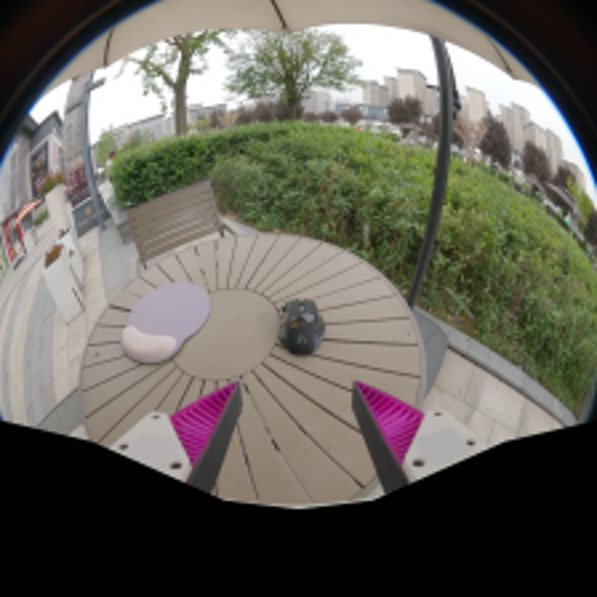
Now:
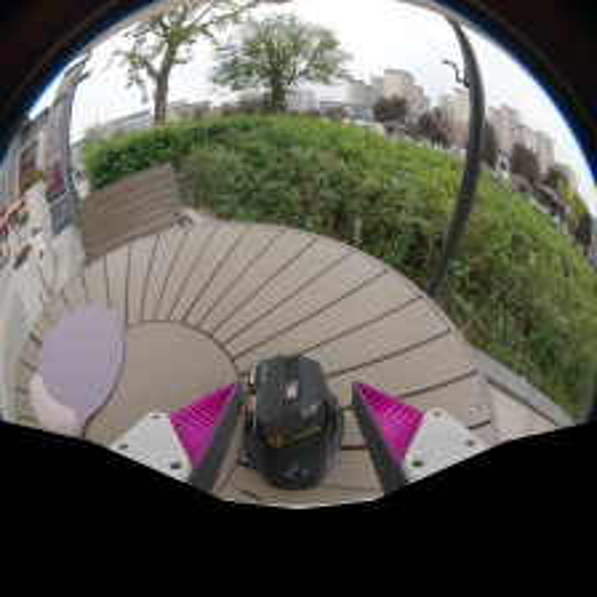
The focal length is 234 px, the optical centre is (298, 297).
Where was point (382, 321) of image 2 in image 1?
[352, 290]
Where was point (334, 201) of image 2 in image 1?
[346, 208]
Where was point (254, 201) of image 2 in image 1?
[276, 208]
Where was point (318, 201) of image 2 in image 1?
[332, 208]
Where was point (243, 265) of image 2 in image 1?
[276, 261]
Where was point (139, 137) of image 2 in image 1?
[164, 146]
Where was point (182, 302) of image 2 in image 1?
[242, 280]
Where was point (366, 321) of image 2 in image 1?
[343, 289]
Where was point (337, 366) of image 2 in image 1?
[324, 308]
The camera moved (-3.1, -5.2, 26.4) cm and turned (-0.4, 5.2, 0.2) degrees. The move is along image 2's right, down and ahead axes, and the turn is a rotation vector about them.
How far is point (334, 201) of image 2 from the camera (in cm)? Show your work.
In image 1: (346, 208)
Lens distortion: too large to triangulate
Estimated depth ~ 157.5 cm
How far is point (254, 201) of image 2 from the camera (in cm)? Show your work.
In image 1: (276, 208)
Lens distortion: too large to triangulate
Estimated depth ~ 204.2 cm
